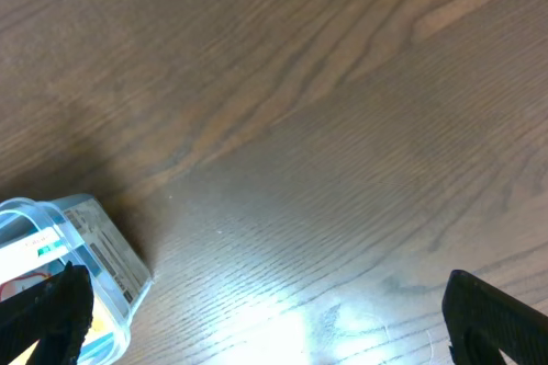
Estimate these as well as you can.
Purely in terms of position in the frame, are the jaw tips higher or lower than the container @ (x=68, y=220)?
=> lower
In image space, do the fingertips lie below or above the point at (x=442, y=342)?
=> above
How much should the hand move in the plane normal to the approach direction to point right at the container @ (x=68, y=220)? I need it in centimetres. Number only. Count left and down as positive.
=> (+15.1, +7.8)
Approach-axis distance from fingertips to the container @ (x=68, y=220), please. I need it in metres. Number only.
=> 0.154
